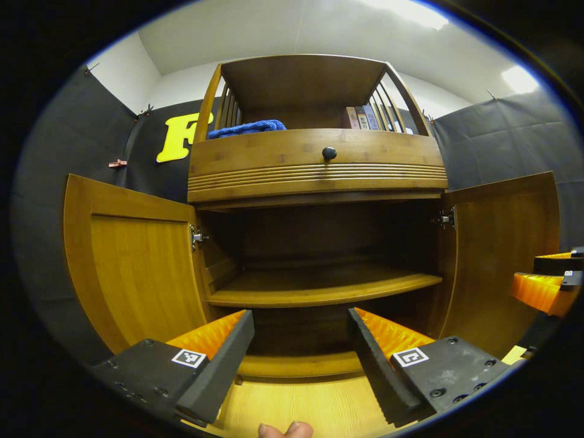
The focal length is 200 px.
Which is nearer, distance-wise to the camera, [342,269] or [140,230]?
[140,230]

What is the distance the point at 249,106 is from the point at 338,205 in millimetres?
637

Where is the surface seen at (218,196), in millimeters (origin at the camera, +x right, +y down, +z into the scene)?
(-140, -48, 352)

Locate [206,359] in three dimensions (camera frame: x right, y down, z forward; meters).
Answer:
(-0.042, 0.077, 0.064)

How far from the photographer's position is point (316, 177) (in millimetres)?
351

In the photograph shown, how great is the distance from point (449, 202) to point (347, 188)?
0.790ft

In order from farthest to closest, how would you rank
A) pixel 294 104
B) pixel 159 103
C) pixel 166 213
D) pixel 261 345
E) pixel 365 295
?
pixel 159 103 → pixel 294 104 → pixel 261 345 → pixel 365 295 → pixel 166 213

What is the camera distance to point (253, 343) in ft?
1.830

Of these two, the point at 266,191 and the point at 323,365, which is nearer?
the point at 266,191

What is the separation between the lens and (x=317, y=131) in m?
0.360

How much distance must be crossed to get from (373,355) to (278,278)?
1.591 ft

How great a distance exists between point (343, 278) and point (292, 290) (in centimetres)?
14.4

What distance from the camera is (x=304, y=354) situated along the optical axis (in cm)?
47.7

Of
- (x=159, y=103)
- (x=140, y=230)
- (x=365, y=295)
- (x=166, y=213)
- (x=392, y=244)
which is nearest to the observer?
(x=140, y=230)

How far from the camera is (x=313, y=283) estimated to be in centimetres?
46.2

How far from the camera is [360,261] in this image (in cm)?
65.9

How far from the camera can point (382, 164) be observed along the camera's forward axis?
347 mm

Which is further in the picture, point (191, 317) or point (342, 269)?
point (342, 269)

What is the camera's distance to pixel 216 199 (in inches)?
13.92

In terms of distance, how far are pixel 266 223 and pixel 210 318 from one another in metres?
0.441

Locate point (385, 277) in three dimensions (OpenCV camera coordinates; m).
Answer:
(0.234, 0.166, 0.426)

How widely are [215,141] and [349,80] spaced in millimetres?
595

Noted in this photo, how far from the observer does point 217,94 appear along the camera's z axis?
887mm
